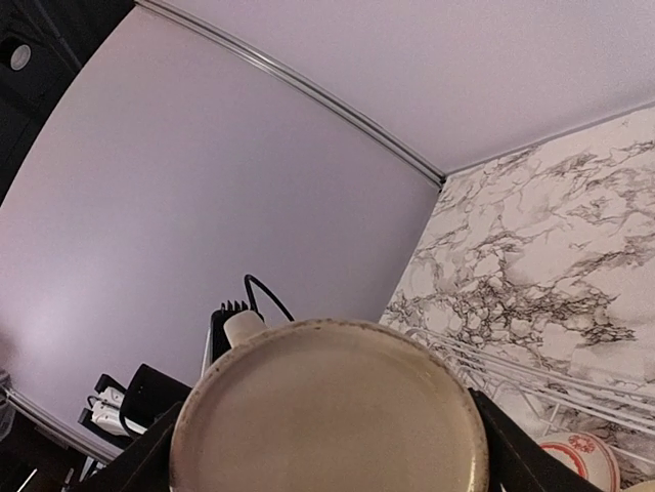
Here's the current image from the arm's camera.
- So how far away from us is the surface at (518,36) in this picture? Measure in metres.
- The surface at (518,36) sits about 0.388 metres away.
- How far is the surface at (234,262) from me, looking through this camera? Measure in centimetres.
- Looks like 75.3 centimetres.
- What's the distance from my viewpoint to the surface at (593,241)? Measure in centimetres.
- Approximately 34.0 centimetres.
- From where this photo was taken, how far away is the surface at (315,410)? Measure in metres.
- That's 0.074 metres.
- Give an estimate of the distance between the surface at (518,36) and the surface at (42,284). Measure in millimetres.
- Roughly 1026 millimetres.
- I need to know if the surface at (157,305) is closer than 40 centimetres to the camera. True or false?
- False.
